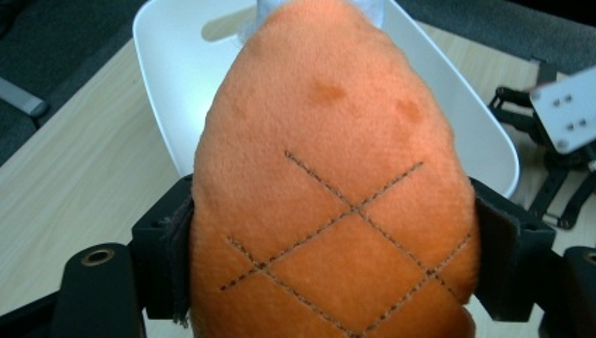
[INFO] camera depth of the plush drumstick @ column 331, row 197: 6 centimetres
[INFO] the white bin @ column 175, row 92 distance to camera: 29 centimetres
[INFO] relative depth the spot at pixel column 21, row 286 wrt the spot at pixel column 467, row 248: 22 centimetres
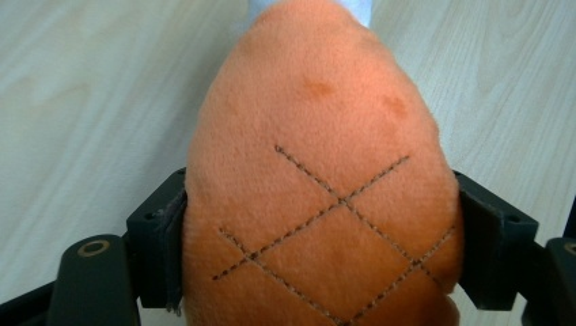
[INFO] camera depth of the spot at pixel column 180, row 103: 13 centimetres
[INFO] the orange plush drumstick toy @ column 319, row 190 distance to camera: 7 centimetres
[INFO] relative depth the spot at pixel column 487, row 184 wrt the spot at pixel column 258, row 284: 9 centimetres
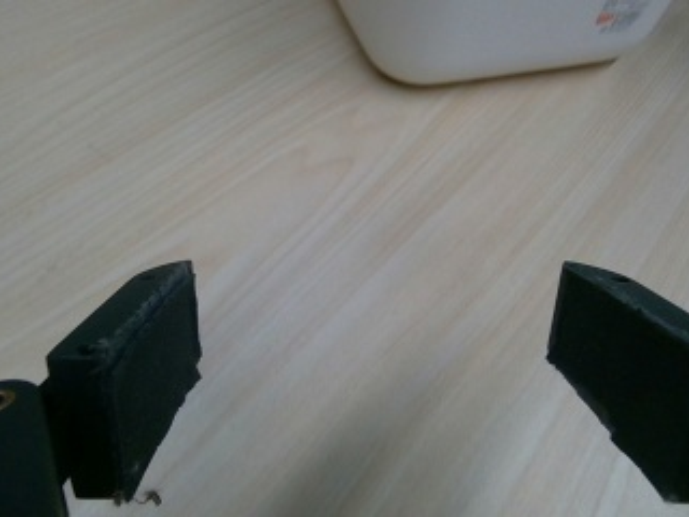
[INFO] camera depth of the spot at pixel column 519, row 283: 19 centimetres
[INFO] the bin @ column 491, row 37 distance to camera: 23 centimetres
[INFO] relative depth the spot at pixel column 371, row 143 wrt the spot at pixel column 97, row 255: 4 centimetres
